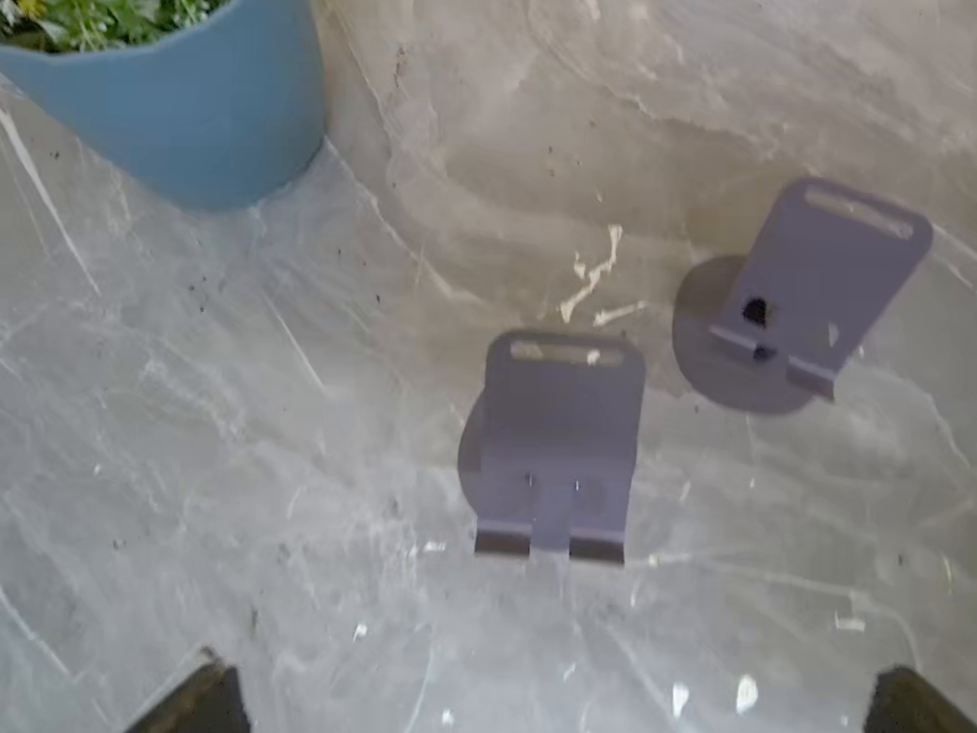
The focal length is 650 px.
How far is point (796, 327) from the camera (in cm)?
27.7
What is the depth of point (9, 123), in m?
0.349
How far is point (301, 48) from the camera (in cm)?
28.9
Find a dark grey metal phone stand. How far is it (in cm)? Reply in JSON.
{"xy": [774, 312], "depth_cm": 27.8}
